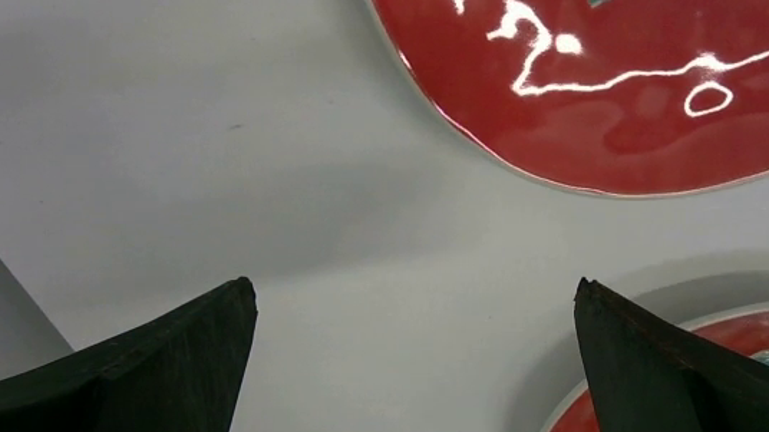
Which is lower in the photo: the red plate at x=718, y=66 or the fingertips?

the fingertips

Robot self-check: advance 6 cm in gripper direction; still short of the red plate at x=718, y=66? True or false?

true

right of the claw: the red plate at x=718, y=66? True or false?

true

